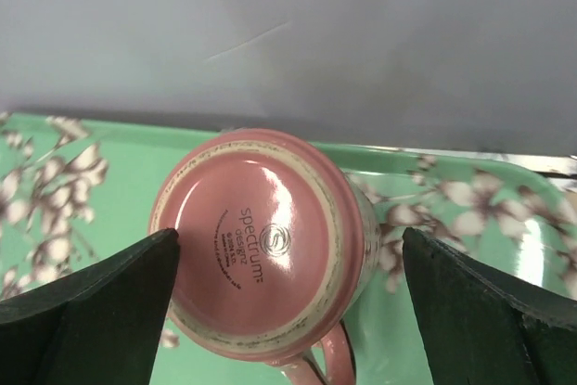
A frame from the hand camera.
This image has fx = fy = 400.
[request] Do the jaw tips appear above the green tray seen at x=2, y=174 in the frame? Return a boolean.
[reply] False
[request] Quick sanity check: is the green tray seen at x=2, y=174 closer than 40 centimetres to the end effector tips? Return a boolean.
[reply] True
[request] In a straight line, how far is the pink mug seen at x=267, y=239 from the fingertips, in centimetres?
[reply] 1.6
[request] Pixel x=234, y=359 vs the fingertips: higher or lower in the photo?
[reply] Lower
